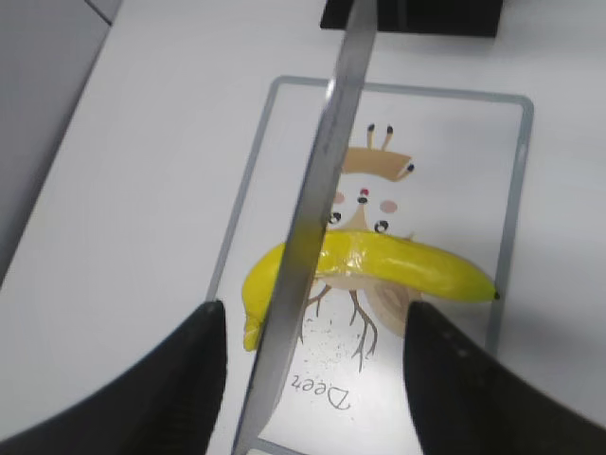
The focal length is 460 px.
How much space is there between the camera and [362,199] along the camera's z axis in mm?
371

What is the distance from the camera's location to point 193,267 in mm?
404

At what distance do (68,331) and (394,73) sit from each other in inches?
14.53

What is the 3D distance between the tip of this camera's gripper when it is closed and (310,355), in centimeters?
24.6

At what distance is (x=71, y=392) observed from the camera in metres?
0.41

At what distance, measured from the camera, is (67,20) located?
0.48 meters

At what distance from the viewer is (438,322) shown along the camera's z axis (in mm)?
104

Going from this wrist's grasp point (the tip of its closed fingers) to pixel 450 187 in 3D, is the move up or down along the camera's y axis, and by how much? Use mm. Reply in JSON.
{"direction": "up", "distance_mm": 53}

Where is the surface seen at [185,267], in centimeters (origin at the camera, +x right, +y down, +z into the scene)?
(-10.5, 4.7, 40.7)

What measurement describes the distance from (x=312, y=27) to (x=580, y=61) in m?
0.22

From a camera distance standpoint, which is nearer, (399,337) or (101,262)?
(399,337)

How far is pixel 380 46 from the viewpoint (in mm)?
402

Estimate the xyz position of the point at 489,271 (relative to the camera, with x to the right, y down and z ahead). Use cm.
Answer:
(13.2, 4.1, 33.5)

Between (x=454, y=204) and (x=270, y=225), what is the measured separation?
148 millimetres

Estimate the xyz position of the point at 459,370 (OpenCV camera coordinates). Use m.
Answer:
(0.028, 0.028, 0.085)

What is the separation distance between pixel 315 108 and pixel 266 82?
5.7 cm

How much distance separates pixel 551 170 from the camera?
34.0 centimetres

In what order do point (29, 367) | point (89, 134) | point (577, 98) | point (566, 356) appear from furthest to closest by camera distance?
point (89, 134), point (29, 367), point (577, 98), point (566, 356)

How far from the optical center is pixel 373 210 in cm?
36.6

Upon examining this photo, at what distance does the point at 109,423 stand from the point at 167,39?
1.546 ft

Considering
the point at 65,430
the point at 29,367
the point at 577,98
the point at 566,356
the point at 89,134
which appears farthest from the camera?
the point at 89,134

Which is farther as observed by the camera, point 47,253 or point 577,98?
point 47,253

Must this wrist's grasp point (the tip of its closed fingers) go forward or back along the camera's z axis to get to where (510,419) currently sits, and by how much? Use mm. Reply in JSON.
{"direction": "back", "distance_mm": 50}

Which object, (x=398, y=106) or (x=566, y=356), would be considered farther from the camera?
(x=398, y=106)

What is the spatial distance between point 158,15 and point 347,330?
1.219ft

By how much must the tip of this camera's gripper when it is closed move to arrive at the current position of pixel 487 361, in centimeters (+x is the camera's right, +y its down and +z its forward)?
(3.2, -0.5, -3.1)

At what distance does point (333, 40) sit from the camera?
418mm
